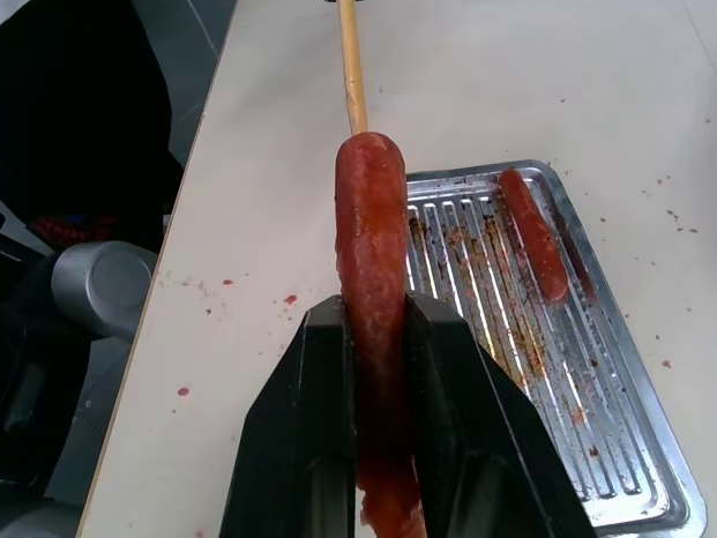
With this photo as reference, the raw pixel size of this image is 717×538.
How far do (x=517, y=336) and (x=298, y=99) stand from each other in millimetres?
236

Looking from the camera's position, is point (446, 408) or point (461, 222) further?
point (461, 222)

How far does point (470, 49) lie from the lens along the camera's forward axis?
368 millimetres

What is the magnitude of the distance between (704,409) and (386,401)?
0.751 feet

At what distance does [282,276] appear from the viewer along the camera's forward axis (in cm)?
28.0

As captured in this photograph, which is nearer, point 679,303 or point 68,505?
point 679,303

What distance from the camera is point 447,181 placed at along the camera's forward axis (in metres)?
0.295

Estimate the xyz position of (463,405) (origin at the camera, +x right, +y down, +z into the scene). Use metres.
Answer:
(0.014, 0.018, 0.062)

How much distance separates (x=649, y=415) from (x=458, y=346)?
0.670 ft

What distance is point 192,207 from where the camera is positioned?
30.8cm

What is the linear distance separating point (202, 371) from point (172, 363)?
0.74 inches

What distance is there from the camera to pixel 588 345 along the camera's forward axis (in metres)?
0.244

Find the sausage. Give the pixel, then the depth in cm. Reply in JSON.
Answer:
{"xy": [371, 270], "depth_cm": 8.5}

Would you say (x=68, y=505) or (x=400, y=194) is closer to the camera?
(x=400, y=194)

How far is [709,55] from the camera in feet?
1.151

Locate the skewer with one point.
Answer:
[351, 62]

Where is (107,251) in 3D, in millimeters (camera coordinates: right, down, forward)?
(-228, -16, 412)

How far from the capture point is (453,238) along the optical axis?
0.278 m

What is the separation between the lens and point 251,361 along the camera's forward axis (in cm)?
25.8
